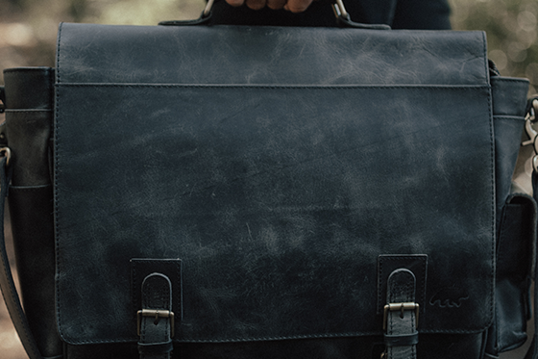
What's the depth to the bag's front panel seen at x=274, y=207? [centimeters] about 74.4 cm
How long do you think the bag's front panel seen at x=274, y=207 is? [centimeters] about 35.6 cm
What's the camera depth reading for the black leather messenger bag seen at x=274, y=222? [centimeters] about 74.4 cm
